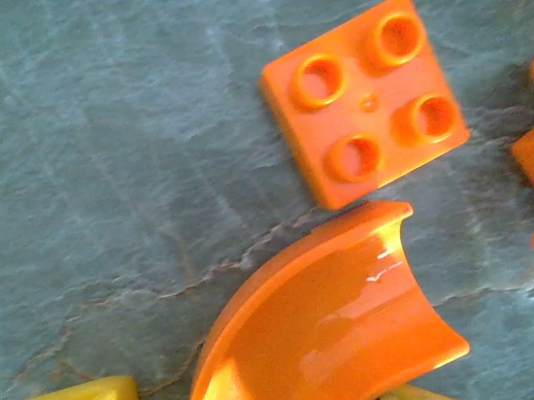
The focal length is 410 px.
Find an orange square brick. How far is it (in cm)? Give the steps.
Pixel: (363, 103)
Opposite edges: (288, 143), (438, 65)
Span in the image = √((438 - 288)² + (143 - 65)²) = 169 px
Real span ≈ 3.2 cm
Depth = focal length × real span / span in the image = 410 × 3.2 / 169 = 7.8 cm
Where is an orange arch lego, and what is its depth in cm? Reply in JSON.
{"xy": [333, 325], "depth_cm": 8.1}
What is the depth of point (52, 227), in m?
0.089
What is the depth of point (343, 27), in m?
0.077
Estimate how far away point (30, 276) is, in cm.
9.0
